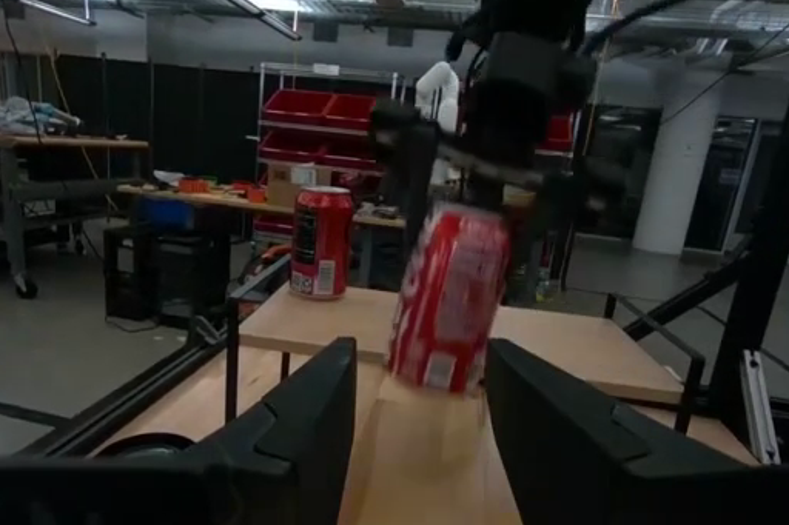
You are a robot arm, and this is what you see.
How far apart are the fingertips and the red can @ [456, 267]? -> 206 millimeters
